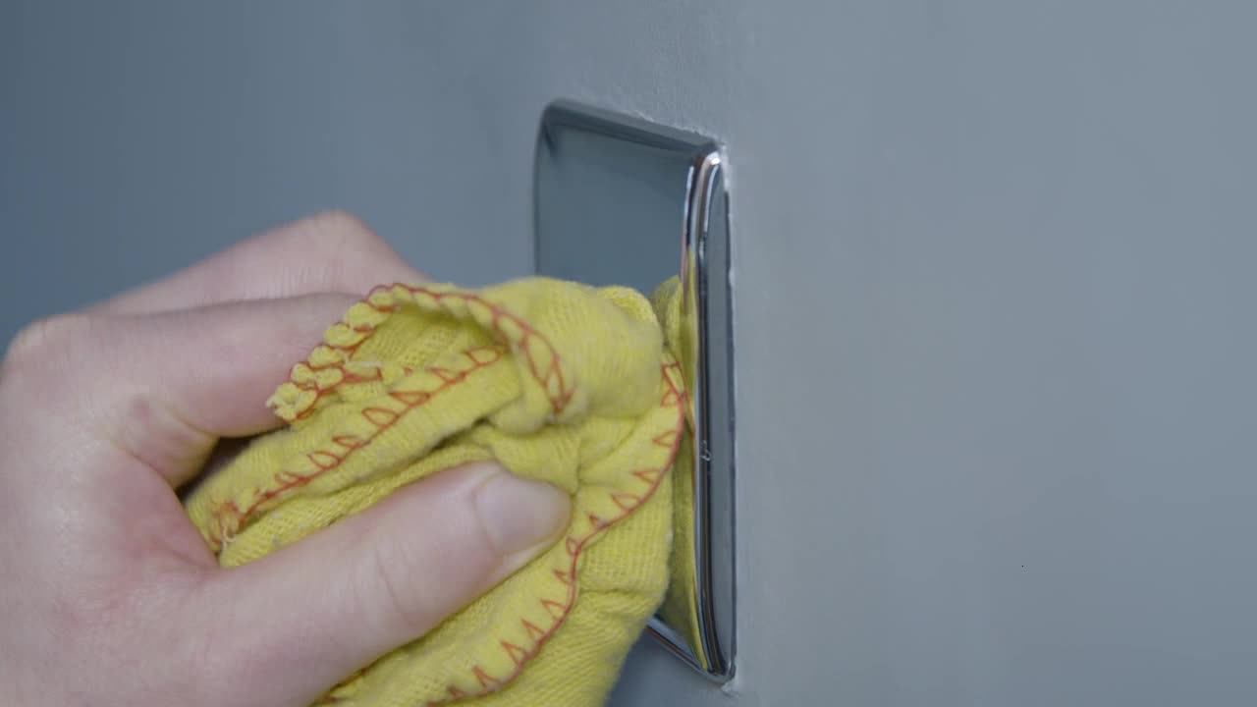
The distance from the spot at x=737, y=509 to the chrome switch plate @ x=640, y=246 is 4.3 cm.
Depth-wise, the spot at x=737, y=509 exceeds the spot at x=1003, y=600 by 4.5 cm.
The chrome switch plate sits 26.4 cm from the camera.
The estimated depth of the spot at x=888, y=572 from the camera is 23.3 cm.
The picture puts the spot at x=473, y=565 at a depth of 24.2 cm.
